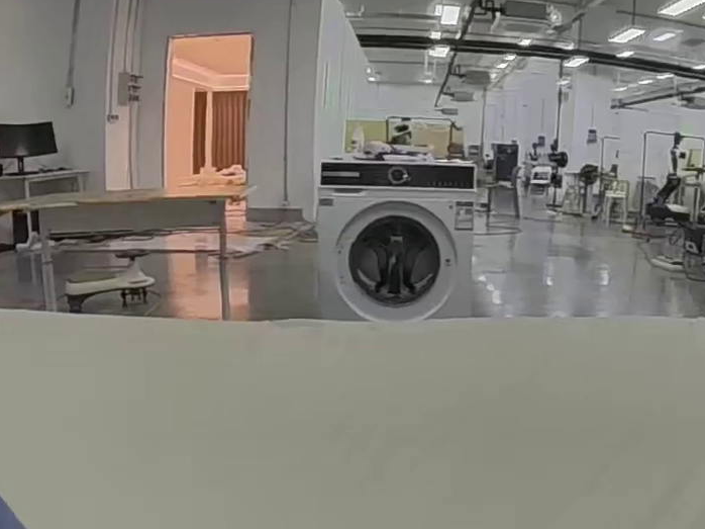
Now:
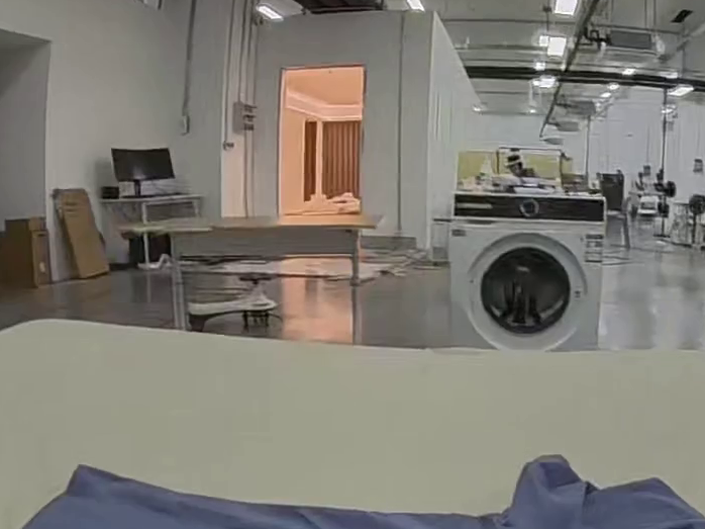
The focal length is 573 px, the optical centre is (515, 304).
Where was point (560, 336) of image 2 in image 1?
[430, 306]
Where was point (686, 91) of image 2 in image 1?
[581, 62]
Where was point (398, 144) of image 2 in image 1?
[285, 114]
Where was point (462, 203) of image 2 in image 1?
[329, 172]
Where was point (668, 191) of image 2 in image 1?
[560, 162]
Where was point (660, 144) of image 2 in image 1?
[554, 114]
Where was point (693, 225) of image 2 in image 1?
[584, 195]
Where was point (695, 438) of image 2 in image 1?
[519, 409]
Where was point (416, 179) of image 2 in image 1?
[303, 150]
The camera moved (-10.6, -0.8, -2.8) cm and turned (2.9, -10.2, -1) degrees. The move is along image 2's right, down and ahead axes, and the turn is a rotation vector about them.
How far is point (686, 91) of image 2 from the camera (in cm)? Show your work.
Same point in image 1: (581, 62)
Lens distortion: too large to triangulate
Estimated depth ≈ 800.7 cm
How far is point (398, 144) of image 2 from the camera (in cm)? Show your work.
Same point in image 1: (285, 114)
Lens distortion: too large to triangulate
Estimated depth ≈ 690.4 cm
